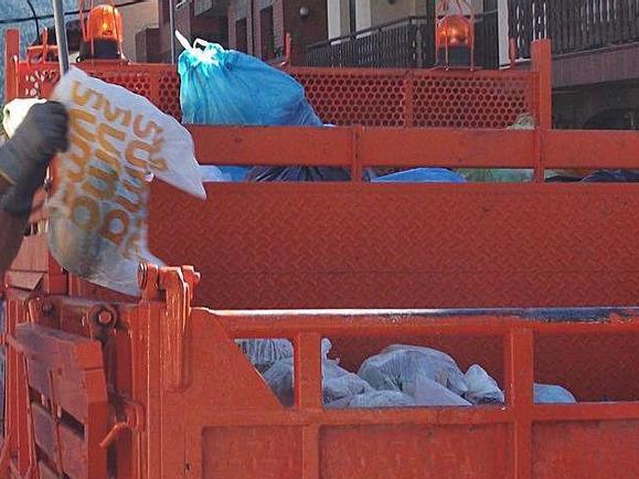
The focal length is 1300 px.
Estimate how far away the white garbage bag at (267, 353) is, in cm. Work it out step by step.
Opposite edges: (236, 344), (292, 344)
Real span ≈ 15.6 cm
Span in pixels = 292 - 236 = 56 px
Distance = focal length * real span / span in pixels = 1300 * 15.6 / 56 = 362.1 cm
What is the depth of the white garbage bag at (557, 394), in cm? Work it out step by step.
Opposite edges: (533, 395), (574, 395)
Real span ≈ 10.1 cm
Span in pixels = 574 - 533 = 41 px
Distance = focal length * real span / span in pixels = 1300 * 10.1 / 41 = 320.2 cm
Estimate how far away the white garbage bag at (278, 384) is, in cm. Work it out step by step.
Opposite edges: (287, 358), (288, 406)
Real span ≈ 12.3 cm
Span in pixels = sqrt((288 - 287)^2 + (406 - 358)^2) = 48 px
Distance = focal length * real span / span in pixels = 1300 * 12.3 / 48 = 333.1 cm
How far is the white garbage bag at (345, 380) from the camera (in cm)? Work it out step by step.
Opposite edges: (327, 338), (327, 406)
Real span ≈ 16.4 cm
Span in pixels = 406 - 338 = 68 px
Distance = focal length * real span / span in pixels = 1300 * 16.4 / 68 = 313.5 cm
